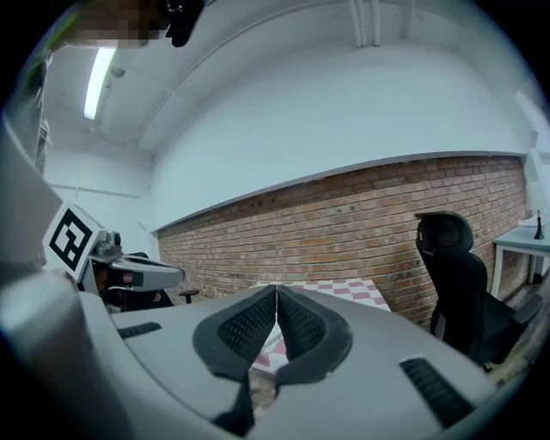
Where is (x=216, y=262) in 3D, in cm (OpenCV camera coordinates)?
(-61.0, 42.0, 122.7)

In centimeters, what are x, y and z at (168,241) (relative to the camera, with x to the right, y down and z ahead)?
(-178.1, 33.7, 177.4)

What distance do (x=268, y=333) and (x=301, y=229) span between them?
2.671 ft

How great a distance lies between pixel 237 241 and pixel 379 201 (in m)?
1.11

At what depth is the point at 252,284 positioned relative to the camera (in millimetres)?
1031

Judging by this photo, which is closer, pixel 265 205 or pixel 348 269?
pixel 348 269

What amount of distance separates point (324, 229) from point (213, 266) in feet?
3.74

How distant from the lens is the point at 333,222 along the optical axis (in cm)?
79.4

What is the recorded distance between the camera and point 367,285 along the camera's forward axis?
1.919ft

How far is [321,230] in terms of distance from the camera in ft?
2.70

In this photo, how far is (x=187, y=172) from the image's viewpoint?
4.304 feet

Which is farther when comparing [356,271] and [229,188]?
[229,188]

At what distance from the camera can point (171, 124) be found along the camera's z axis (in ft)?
5.15

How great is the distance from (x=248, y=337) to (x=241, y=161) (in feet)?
3.55

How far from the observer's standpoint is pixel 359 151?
0.61 metres

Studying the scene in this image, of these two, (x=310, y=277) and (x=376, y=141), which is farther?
(x=310, y=277)

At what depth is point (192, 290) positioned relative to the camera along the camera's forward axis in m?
1.09

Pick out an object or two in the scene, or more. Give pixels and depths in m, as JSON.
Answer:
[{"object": "table", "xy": [344, 289], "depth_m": 0.621}]
